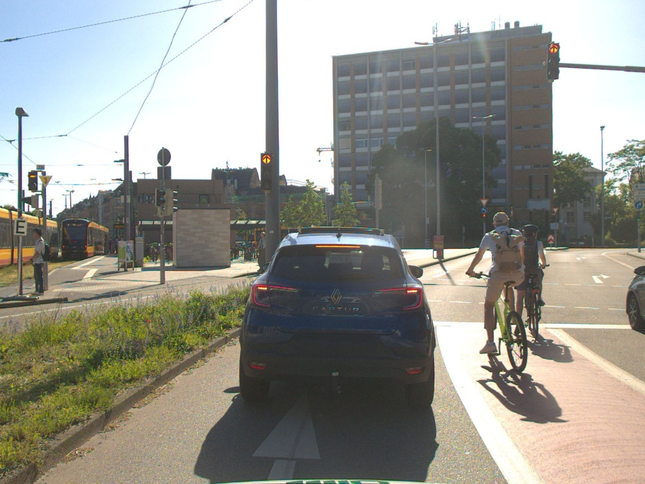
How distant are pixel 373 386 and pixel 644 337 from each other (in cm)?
589

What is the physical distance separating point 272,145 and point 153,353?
27.4 feet

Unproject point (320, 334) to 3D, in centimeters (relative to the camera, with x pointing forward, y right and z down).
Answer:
(556, -2, 75)

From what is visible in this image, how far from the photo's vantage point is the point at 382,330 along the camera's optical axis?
5.49m

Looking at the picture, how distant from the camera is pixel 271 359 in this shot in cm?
567

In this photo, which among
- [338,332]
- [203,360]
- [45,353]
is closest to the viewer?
[338,332]

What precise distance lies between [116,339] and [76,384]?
150cm

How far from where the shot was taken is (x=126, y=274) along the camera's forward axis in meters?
26.1

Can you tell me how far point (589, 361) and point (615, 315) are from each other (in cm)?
540

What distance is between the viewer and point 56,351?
7296 millimetres

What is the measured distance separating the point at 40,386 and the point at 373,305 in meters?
3.11

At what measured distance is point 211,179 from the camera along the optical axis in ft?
231

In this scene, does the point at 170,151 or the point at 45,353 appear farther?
the point at 170,151

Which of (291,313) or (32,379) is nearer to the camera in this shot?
(291,313)

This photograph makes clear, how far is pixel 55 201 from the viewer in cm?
1982

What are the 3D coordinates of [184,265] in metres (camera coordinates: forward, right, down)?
(32.51, -6.97, 1.11)

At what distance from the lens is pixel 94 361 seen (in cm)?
685

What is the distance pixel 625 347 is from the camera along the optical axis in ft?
30.8

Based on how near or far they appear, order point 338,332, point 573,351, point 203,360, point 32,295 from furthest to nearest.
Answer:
1. point 32,295
2. point 573,351
3. point 203,360
4. point 338,332

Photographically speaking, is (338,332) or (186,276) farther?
(186,276)

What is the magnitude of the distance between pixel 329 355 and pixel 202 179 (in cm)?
6601

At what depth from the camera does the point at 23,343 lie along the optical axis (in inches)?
302

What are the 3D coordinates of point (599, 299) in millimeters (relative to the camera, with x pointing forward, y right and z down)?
(16247, 6812, 1355)
